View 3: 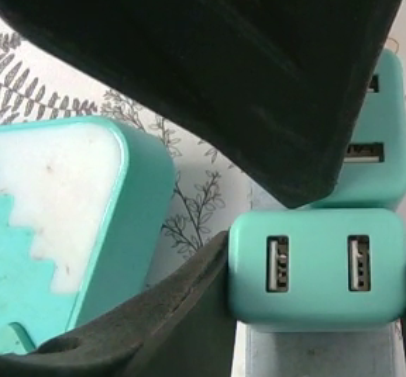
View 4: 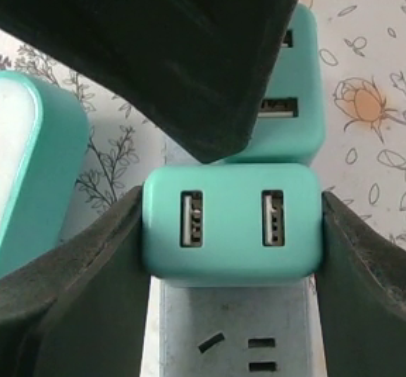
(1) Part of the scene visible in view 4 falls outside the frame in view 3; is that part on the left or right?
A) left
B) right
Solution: B
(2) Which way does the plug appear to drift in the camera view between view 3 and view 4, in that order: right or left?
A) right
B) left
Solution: B
